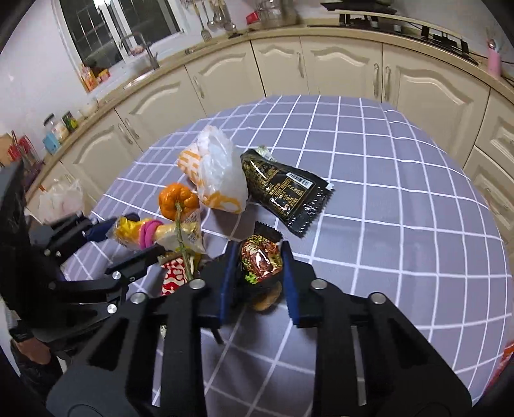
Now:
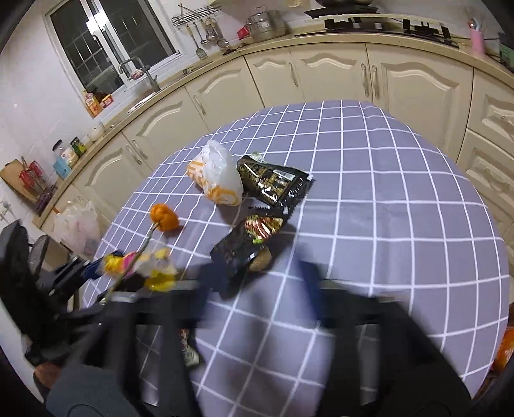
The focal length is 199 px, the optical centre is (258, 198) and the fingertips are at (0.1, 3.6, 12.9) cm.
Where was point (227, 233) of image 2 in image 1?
[223, 249]
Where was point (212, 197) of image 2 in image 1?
[209, 204]
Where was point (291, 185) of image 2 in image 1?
[307, 195]
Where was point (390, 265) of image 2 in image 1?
[413, 303]
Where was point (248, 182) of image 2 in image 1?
[254, 184]
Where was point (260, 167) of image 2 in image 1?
[270, 167]
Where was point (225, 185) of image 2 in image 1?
[227, 192]
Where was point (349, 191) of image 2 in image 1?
[373, 210]
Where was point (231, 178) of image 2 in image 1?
[235, 183]
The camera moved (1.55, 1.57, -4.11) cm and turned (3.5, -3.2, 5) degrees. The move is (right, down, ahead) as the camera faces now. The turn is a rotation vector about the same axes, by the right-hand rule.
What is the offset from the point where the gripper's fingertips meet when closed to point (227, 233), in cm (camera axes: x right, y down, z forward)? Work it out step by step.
Match in image 1: (223, 249)
Lens distortion: small
Without the rotation = (223, 249) rotated by (-3.5, 3.2, -5) degrees = (239, 264)
Disparity in y = 264 − 233 = 31 px
Pixels from centre = 264 − 198 = 66 px
Depth = (focal length × move down − pixels from centre × move ahead) / disparity = (199 × 1.57 − 66 × (-4.11)) / 31 = (312.43 − (-271.26)) / 31 = 583.69 / 31 = 18.8 cm
Right of the camera = (x − centre x) × depth / focal length = (227 − 258) × 18.8 / 199 = -2.9 cm
Down from the camera = (y − centre y) × depth / focal length = (233 − 198) × 18.8 / 199 = 3.3 cm
Offset = (right, down, depth) − fingertips = (-2.9, 3.3, 18.8) − (0.1, 3.6, 12.9) = (-3.0, -0.3, 5.9) cm
Between the fingers? no
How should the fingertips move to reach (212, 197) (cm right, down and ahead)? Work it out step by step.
Match in image 1: (209, 204)
Lens distortion: small
Without the rotation = (209, 204) rotated by (-3.5, 3.2, -5) degrees = (222, 220)
Disparity in y = 220 − 197 = 23 px
Pixels from centre = 220 − 198 = 22 px
Depth = (focal length × move down − pixels from centre × move ahead) / disparity = (199 × 1.57 − 22 × (-4.11)) / 23 = (312.43 − (-90.42)) / 23 = 402.85 / 23 = 17.5 cm
Right of the camera = (x − centre x) × depth / focal length = (212 − 258) × 17.5 / 199 = -4.0 cm
Down from the camera = (y − centre y) × depth / focal length = (197 − 198) × 17.5 / 199 = -0.1 cm
Offset = (right, down, depth) − fingertips = (-4.0, -0.1, 17.5) − (0.1, 3.6, 12.9) = (-4.1, -3.7, 4.6) cm
Between the fingers? no
